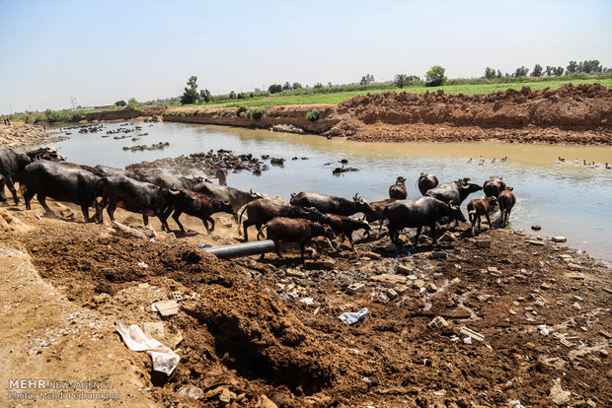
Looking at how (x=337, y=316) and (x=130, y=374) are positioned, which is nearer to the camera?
(x=130, y=374)

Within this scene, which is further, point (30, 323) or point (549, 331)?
point (549, 331)

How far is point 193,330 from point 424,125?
33.4 metres

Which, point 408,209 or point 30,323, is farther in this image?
point 408,209

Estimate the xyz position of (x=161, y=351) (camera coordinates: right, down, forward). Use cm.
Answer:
(-164, 167, 400)

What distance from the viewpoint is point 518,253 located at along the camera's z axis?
31.6 ft

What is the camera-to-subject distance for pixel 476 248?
399 inches

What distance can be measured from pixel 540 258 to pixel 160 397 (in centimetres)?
962

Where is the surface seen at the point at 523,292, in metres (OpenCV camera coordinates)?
(4.70, 1.91, 7.62)

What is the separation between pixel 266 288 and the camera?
704cm

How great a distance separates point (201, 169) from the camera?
23797mm

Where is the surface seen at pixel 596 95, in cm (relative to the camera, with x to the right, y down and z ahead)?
(2319, -870, 2817)

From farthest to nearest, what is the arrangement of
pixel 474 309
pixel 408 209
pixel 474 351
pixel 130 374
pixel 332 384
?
pixel 408 209 > pixel 474 309 > pixel 474 351 > pixel 332 384 > pixel 130 374

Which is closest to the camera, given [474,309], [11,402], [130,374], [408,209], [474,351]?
[11,402]

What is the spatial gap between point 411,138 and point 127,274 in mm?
29673

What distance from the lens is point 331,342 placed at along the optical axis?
522 centimetres

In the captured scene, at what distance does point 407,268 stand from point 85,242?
6847 mm

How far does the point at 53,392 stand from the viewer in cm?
316

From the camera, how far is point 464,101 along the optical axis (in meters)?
34.7

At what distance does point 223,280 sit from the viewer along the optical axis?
5.74 m

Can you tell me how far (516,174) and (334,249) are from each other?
1412cm

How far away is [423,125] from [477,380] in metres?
32.0

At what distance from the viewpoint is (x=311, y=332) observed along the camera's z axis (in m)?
5.18
